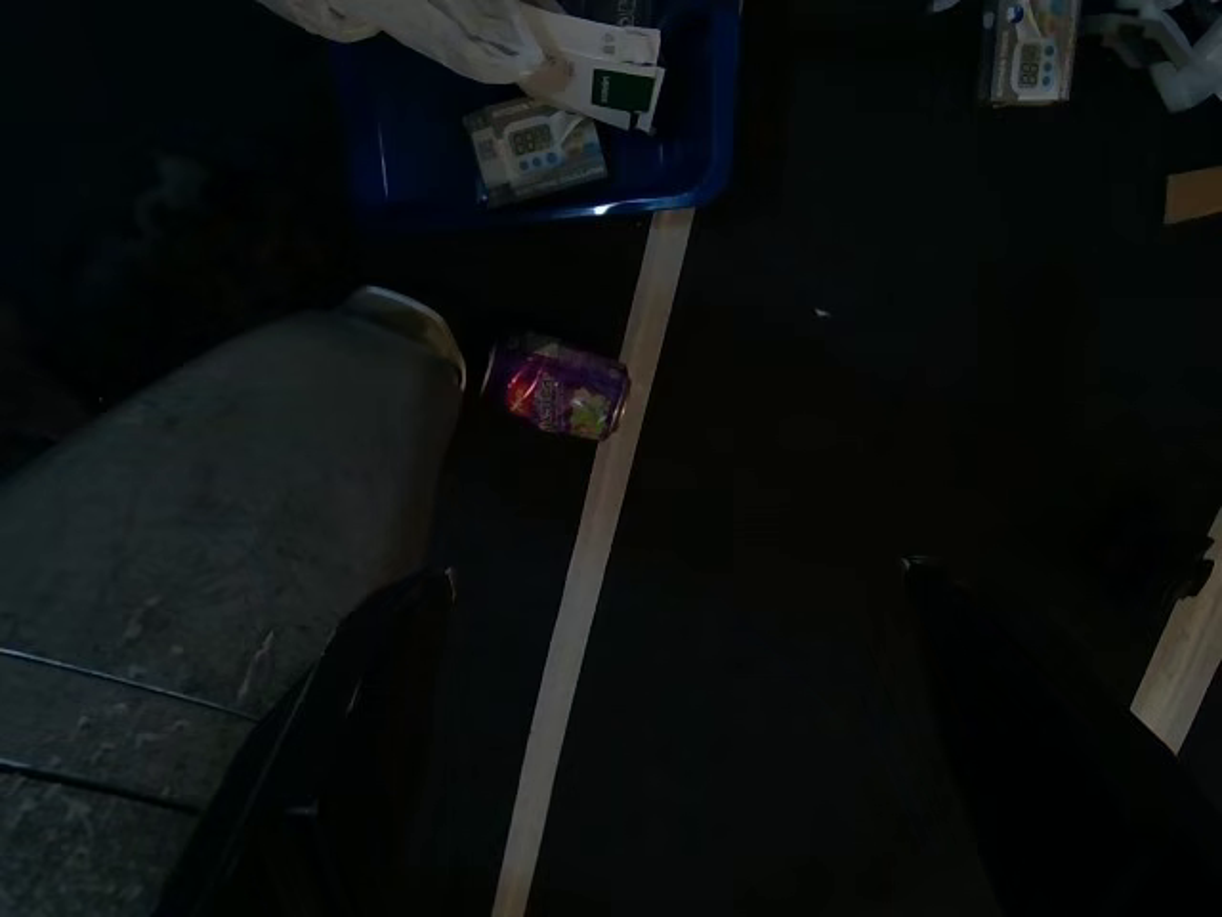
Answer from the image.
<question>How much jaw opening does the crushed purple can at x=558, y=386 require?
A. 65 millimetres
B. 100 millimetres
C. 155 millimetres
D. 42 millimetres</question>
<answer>A</answer>
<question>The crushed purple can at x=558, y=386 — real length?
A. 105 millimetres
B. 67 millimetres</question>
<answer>A</answer>
